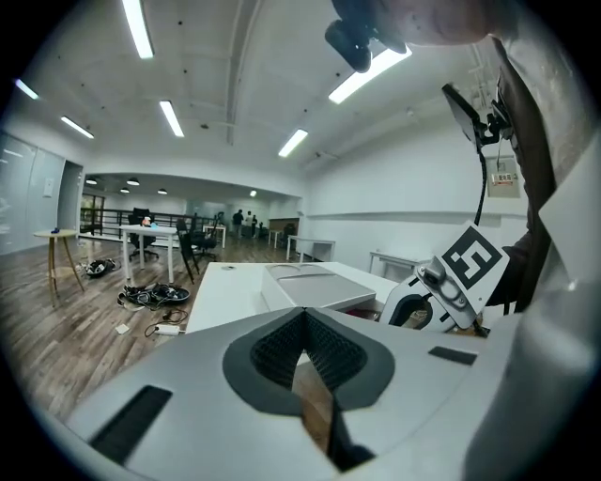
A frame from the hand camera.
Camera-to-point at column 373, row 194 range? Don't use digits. two hundred fifty-nine centimetres
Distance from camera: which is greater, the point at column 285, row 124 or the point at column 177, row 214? the point at column 177, row 214
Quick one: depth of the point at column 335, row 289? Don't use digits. thirty centimetres
